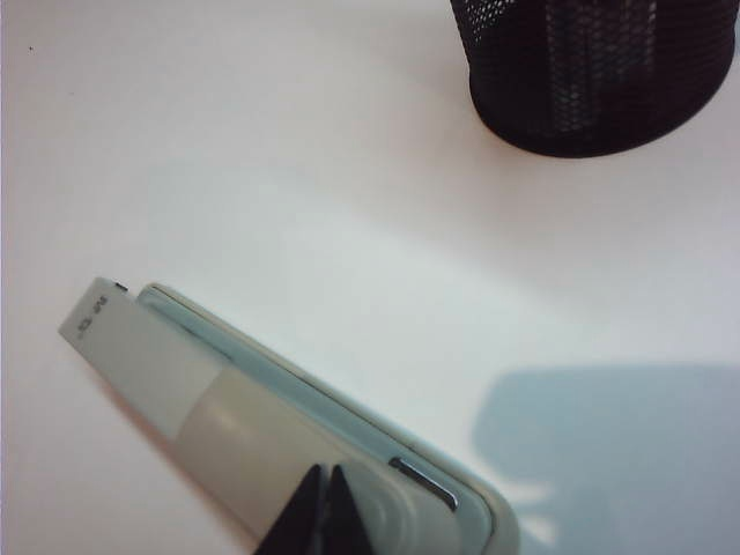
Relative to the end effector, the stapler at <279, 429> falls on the left.
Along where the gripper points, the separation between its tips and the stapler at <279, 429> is 2 centimetres.
